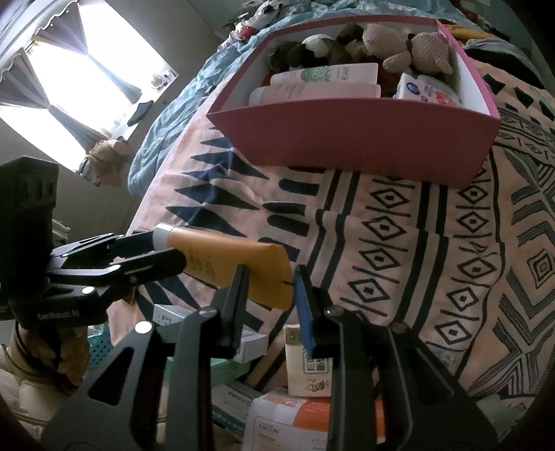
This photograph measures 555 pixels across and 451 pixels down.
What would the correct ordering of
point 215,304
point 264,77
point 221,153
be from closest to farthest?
point 215,304 < point 264,77 < point 221,153

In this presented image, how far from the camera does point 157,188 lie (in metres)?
0.409

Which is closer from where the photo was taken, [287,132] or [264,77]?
[287,132]

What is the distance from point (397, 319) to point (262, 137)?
0.763 feet

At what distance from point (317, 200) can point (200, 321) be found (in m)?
0.192

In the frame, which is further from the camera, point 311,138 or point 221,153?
point 221,153

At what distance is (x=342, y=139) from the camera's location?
0.181 m

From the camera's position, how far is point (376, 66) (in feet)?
0.596

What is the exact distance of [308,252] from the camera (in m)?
0.217

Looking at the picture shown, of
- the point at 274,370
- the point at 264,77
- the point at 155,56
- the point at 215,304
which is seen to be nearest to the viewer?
the point at 215,304

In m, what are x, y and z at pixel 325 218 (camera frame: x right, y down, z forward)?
(0.054, 0.001, 0.200)

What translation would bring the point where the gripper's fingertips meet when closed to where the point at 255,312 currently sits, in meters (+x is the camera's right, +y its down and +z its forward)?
(-0.017, 0.068, 0.088)

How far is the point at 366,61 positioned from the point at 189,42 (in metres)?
2.585

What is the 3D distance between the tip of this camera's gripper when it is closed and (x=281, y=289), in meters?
0.013

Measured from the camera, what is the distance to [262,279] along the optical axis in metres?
0.121

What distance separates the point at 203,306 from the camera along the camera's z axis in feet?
0.819

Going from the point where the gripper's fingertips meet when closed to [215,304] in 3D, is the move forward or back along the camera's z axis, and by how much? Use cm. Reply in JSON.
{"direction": "back", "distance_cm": 4.2}

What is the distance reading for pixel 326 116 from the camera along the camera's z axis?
0.161 meters

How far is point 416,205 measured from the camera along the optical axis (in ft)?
0.585

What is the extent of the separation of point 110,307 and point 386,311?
52.3 cm

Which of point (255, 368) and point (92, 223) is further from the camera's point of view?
point (92, 223)

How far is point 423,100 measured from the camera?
0.129 meters

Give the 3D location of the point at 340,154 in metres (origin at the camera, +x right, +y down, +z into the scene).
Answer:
(0.073, -0.065, 0.205)

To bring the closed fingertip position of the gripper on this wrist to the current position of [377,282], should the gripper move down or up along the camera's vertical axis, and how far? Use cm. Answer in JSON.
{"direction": "down", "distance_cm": 2.4}

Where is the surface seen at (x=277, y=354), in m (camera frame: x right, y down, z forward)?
(0.009, 0.142, 0.188)

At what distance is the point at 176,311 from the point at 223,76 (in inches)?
33.67

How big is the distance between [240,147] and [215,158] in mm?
97
